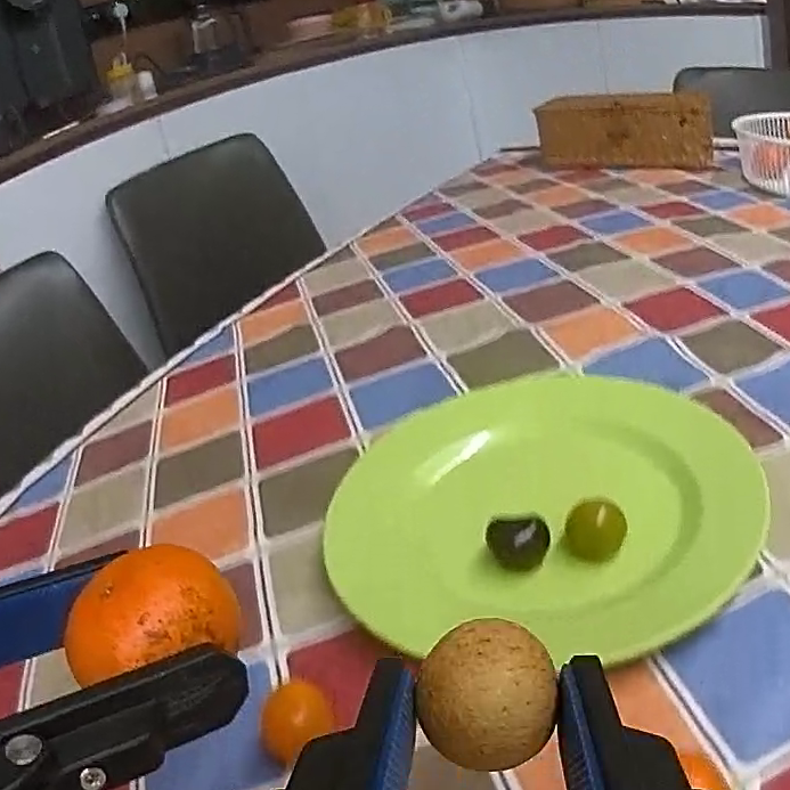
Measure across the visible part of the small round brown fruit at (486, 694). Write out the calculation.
True size: about 2.6 cm
Edges: (486, 619), (486, 771)
Size in pixels = 771 - 619 = 152 px
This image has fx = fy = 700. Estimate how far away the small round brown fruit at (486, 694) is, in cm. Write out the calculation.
Distance from the camera = focal length * true size / size in pixels = 700 * 2.6 / 152 = 12.0 cm
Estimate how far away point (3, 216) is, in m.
0.82
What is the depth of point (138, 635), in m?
0.13
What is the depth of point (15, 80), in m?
1.01
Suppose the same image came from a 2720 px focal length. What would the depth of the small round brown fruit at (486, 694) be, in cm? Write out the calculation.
Distance from the camera = focal length * true size / size in pixels = 2720 * 2.6 / 152 = 46.5 cm
